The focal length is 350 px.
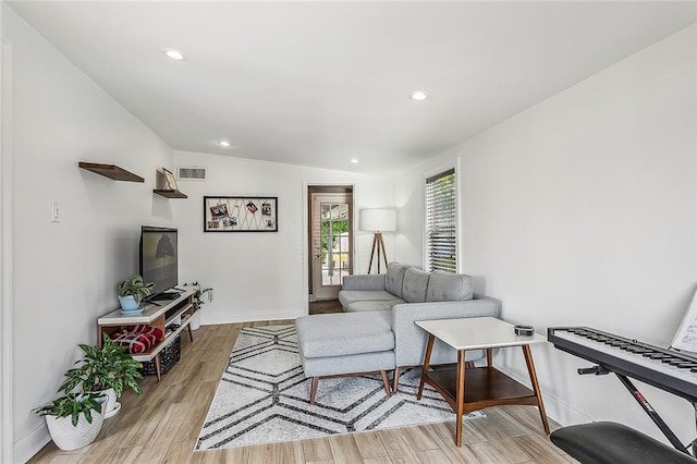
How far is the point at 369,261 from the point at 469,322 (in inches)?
123

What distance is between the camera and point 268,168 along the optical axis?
5.26m

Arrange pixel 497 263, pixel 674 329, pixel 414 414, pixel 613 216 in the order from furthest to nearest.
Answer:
pixel 497 263
pixel 414 414
pixel 613 216
pixel 674 329

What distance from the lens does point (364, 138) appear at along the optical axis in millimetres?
3715

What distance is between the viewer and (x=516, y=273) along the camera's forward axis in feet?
9.25

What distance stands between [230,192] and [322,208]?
168 centimetres

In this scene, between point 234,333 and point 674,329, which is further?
point 234,333

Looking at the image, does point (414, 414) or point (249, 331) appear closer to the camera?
point (414, 414)

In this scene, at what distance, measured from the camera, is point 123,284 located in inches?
117

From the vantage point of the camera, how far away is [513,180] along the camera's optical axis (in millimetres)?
2850

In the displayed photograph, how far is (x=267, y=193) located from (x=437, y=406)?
374 cm

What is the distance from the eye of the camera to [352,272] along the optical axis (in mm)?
6000

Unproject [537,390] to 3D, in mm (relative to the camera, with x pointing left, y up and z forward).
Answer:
(-1196, -1003, 2230)

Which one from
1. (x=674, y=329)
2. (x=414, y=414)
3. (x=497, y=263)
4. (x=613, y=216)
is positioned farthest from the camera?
(x=497, y=263)

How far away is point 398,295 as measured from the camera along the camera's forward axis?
4.30 meters

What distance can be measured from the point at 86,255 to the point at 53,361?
30.1 inches

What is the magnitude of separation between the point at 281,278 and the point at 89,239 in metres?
2.87

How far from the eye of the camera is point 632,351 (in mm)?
1490

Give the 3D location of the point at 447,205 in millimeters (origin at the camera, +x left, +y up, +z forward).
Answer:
(-1123, 304, 4016)

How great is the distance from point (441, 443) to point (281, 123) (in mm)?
2913

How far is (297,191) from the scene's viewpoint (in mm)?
5348

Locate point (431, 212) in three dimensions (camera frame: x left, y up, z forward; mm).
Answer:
(-1043, 239, 4414)

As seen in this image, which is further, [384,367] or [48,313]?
[384,367]
